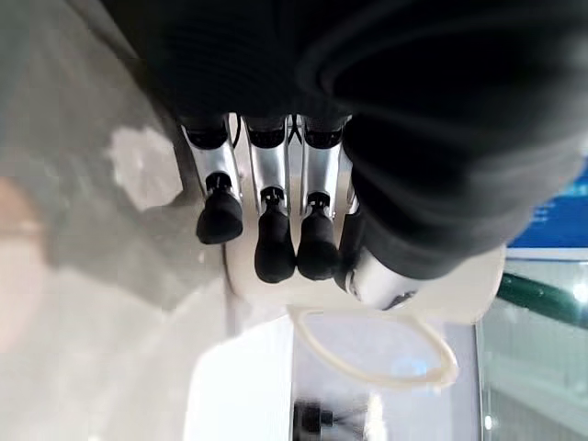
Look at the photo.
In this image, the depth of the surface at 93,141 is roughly 0.08 m.
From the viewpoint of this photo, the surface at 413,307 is 0.17 m away.
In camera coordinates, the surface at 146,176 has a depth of 0.10 m.
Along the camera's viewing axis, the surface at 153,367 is 0.11 m out.
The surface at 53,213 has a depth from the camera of 0.07 m.
